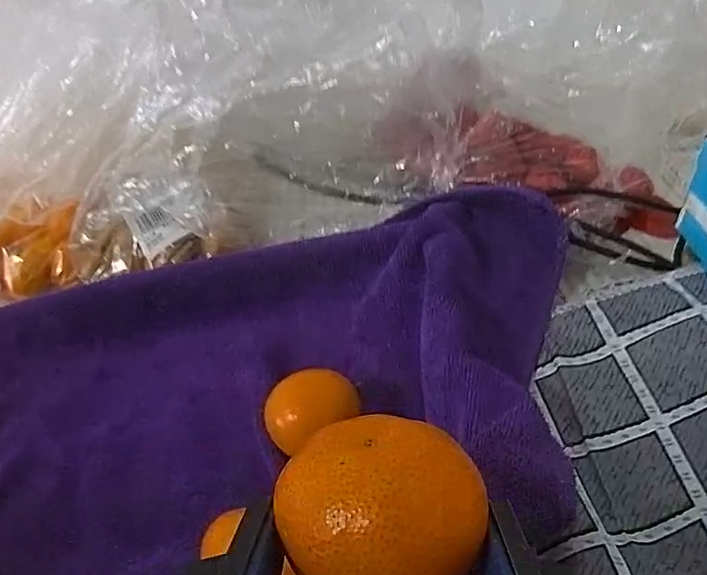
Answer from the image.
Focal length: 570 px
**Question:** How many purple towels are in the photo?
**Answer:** Just one

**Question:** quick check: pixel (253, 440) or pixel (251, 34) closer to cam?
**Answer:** Closer: pixel (253, 440)

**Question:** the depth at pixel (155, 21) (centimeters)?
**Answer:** Pixel (155, 21) sits about 29.9 cm away.

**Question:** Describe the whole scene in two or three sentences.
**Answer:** A gripper holds an orange citrus fruit above purple fabric, with more orange fruit close by. Behind it is clear, crinkled plastic with red, brown and orange items in it. A grey and white checkered fabric is on the right, with part of a bright blue object above it.

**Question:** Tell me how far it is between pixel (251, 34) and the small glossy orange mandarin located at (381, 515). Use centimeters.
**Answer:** roughly 22.0 cm

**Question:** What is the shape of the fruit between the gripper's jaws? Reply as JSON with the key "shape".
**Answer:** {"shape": "round"}

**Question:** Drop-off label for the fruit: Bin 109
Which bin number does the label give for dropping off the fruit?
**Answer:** The fruit should go in bin 109.

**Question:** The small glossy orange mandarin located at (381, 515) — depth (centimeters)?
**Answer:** It's roughly 9.6 cm from the lens.

